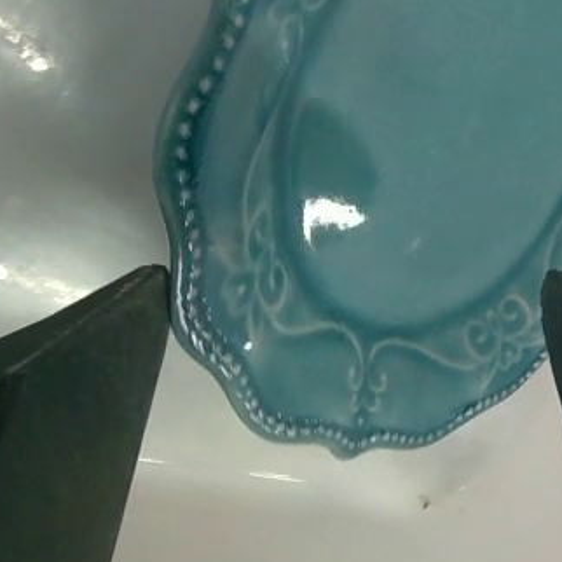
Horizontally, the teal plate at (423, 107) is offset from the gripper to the right.
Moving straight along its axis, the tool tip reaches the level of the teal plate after 6.6 cm.
